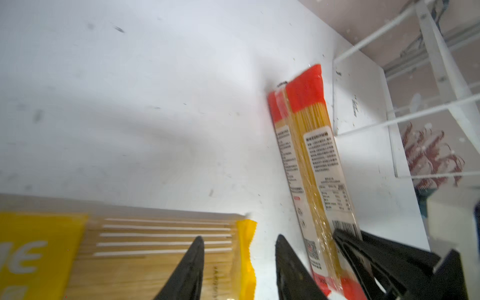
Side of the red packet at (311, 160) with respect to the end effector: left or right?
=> Right
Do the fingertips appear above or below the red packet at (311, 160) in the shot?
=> Below
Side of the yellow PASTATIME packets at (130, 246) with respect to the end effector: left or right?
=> Left
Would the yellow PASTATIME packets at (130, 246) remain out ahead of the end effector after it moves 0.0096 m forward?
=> Yes
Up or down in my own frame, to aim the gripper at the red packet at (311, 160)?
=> Down
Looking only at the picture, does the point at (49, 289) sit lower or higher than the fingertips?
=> Lower
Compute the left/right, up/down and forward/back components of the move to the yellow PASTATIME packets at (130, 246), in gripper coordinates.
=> Left by 3.2 in / down by 1.3 in / forward by 0.9 in
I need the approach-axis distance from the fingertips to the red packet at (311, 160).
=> 4.8 in
